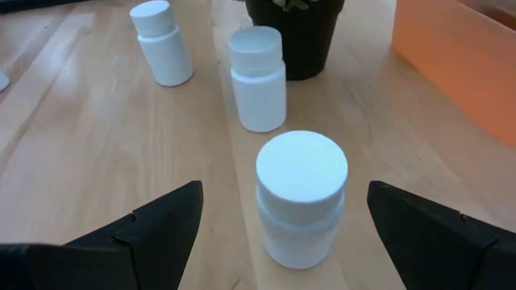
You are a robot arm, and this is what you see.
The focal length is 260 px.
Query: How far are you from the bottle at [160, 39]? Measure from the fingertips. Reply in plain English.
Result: It measures 7.7 inches.
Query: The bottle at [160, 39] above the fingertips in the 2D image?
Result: Yes.
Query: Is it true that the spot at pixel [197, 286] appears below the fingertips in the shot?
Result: Yes.
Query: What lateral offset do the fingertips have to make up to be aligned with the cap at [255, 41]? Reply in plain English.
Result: Roughly 0.5 inches left.
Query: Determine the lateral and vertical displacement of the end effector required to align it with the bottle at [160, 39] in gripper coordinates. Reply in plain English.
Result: The gripper should go 3.9 inches left and 2.5 inches up.
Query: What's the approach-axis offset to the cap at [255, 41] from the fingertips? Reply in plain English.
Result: 3.5 inches.
